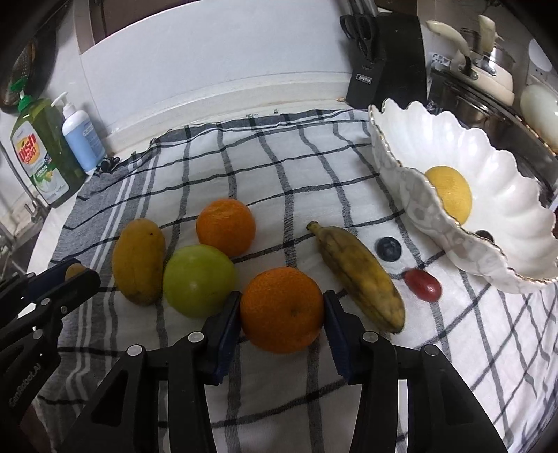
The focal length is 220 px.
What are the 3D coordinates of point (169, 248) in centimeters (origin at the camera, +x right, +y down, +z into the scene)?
(-10.0, 0.8, 17.3)

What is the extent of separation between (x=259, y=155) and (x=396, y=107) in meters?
0.191

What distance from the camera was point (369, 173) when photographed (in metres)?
0.221

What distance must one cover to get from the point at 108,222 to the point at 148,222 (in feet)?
0.368

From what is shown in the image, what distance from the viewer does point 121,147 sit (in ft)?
1.035

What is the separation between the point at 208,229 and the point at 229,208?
21 mm

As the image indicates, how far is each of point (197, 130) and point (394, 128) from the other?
290mm

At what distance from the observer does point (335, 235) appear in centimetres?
14.8

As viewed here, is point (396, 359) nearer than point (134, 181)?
Yes

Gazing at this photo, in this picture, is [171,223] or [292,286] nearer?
[292,286]

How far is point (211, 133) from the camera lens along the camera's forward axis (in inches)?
11.30

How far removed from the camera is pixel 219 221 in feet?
0.476

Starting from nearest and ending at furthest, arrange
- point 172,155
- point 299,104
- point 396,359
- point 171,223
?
point 396,359
point 171,223
point 172,155
point 299,104

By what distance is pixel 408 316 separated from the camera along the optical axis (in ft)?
0.423

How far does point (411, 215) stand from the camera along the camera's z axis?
15.0cm

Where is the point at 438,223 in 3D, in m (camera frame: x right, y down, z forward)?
(0.103, -0.011, 0.115)

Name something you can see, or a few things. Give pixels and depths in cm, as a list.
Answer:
- yellow fruit (450, 193): 12.8 cm
- checked cloth (286, 167): 23.0 cm
- banana (359, 275): 12.6 cm
- green apple (199, 281): 11.2 cm

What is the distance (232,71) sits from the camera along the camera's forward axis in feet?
0.971
